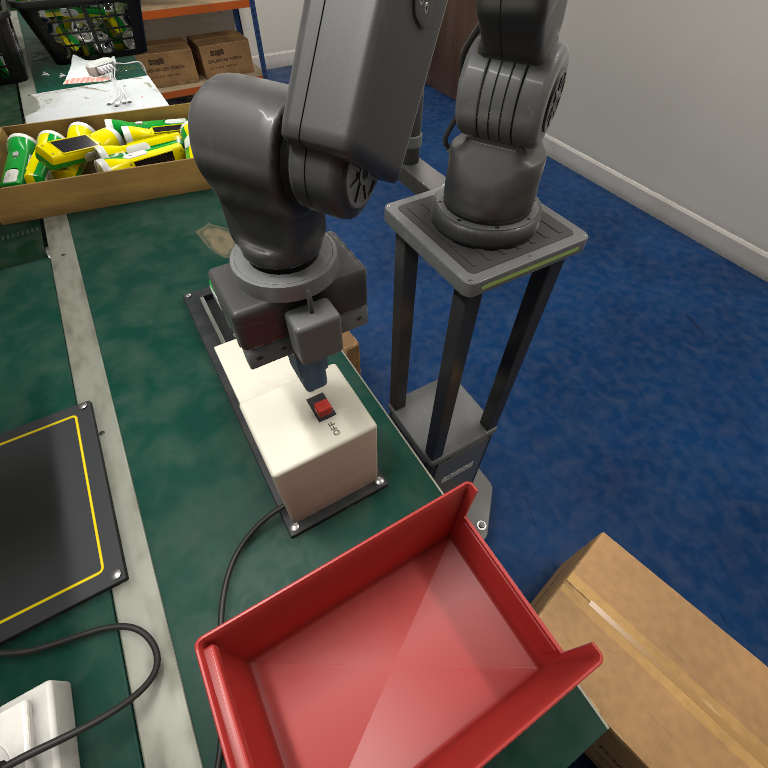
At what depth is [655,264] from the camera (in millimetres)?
1966

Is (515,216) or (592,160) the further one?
(592,160)

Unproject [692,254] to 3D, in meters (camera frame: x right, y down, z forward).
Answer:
(1.460, -0.613, 2.015)

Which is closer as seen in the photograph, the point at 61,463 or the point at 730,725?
the point at 61,463

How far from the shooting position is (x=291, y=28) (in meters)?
3.413

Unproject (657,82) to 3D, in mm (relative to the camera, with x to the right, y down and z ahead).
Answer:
(1264, -1393, 1967)

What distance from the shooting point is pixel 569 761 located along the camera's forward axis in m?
0.346

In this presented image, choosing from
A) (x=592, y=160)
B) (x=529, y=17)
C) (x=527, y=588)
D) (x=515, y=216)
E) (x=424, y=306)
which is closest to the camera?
(x=529, y=17)

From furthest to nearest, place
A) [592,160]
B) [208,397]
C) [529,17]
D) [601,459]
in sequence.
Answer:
[592,160] > [601,459] > [208,397] > [529,17]

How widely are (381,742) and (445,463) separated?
0.549m

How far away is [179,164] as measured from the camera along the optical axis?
83.4 centimetres

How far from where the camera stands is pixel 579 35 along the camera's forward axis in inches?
85.96

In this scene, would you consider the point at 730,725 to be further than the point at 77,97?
No

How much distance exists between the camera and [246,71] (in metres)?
3.153

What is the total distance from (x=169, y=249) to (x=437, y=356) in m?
1.040

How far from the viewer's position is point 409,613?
1.335 feet

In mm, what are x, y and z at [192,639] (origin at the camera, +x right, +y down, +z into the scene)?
(-178, 237, 396)

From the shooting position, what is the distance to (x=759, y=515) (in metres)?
1.244

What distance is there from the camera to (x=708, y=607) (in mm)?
1094

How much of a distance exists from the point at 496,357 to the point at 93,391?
52.16 inches

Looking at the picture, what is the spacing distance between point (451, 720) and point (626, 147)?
8.748 feet

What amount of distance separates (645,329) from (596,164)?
120.7 cm

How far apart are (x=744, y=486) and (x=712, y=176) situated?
1.453m
